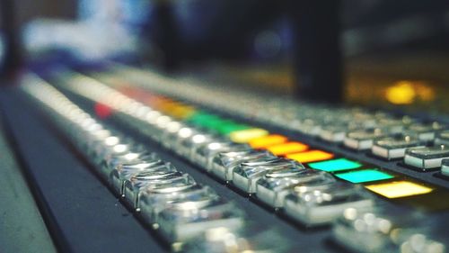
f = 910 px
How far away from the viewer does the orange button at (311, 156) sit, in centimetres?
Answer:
26.9
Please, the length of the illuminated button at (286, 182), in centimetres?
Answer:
1.8
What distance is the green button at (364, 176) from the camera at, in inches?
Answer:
9.4
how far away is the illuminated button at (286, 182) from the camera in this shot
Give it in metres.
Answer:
0.210
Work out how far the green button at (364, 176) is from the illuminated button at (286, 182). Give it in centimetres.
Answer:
3.7
